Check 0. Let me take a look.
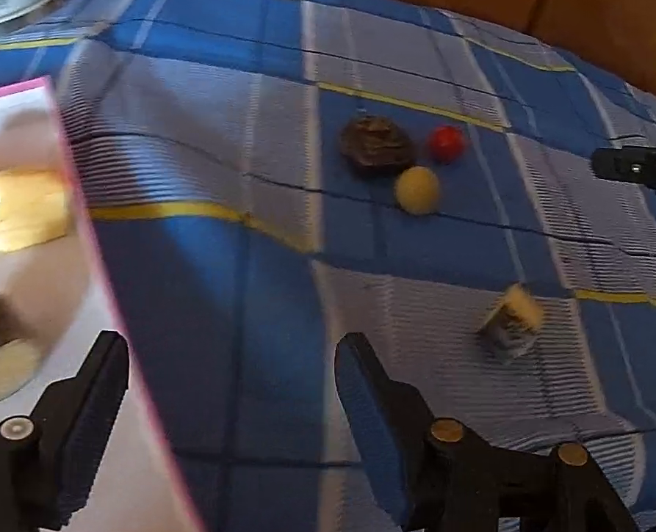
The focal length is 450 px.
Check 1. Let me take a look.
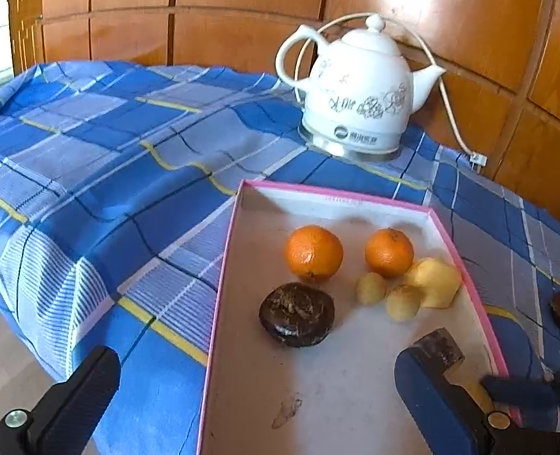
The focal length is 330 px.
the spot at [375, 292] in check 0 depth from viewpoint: 23 centimeters.
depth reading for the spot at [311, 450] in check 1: 15 centimeters.
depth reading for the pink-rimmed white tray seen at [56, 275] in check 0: 18 centimeters.
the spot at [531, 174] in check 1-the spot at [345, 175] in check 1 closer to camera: The spot at [345, 175] in check 1.
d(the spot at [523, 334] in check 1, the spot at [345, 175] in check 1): 26 centimeters.
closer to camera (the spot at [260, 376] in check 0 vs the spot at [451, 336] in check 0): The spot at [260, 376] in check 0.
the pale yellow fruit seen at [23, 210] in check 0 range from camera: 17 centimeters.
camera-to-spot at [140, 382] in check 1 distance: 17 centimeters.
